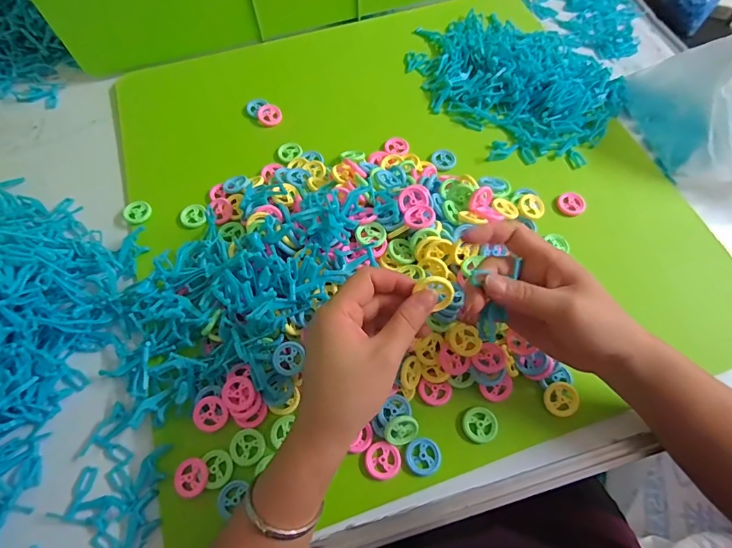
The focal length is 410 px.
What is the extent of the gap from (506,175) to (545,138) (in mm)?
69

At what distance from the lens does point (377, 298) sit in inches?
12.13

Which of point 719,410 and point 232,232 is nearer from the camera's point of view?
point 719,410

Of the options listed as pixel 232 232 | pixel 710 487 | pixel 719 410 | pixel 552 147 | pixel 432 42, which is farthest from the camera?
pixel 432 42

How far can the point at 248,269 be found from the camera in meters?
0.385

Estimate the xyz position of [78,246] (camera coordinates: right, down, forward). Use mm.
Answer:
(-300, -29, 428)

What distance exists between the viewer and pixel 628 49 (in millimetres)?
560

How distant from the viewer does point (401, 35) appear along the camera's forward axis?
1.882 feet

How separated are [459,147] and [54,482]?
1.727 ft

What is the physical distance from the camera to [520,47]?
53.1 centimetres

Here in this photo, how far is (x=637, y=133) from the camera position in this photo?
501 millimetres

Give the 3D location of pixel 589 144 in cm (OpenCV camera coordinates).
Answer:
(26.8, -15.5, 49.2)

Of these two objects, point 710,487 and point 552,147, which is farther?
point 552,147

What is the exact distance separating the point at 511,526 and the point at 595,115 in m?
0.473

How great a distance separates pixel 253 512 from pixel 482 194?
0.341m

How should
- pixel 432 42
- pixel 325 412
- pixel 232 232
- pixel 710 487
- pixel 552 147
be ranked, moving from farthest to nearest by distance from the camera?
pixel 432 42 → pixel 552 147 → pixel 232 232 → pixel 710 487 → pixel 325 412

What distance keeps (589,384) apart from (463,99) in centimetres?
36.0

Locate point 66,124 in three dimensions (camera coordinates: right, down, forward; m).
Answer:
(-0.379, -0.189, 0.518)

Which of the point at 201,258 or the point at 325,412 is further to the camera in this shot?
the point at 201,258

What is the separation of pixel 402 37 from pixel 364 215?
32.3cm

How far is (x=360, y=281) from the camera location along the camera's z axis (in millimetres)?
292

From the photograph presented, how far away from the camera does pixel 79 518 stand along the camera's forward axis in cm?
33.5

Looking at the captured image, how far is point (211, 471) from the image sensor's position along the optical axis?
1.134ft
